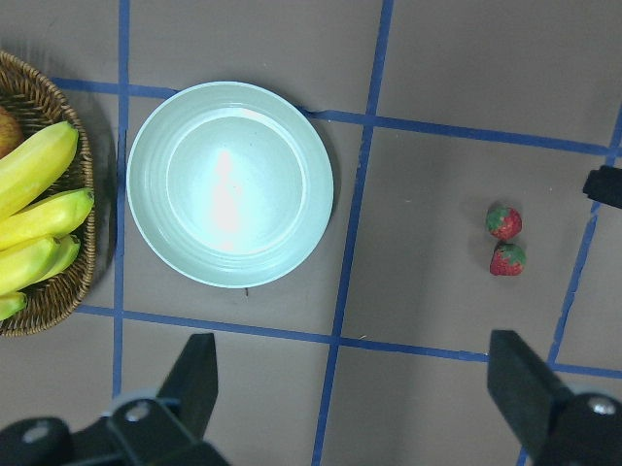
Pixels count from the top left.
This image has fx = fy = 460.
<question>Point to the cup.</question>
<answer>I don't see any cup in this image.</answer>
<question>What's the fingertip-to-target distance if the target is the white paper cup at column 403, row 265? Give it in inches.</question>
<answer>This image doesn't seem to have a white paper cup in it.</answer>
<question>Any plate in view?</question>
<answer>yes</answer>
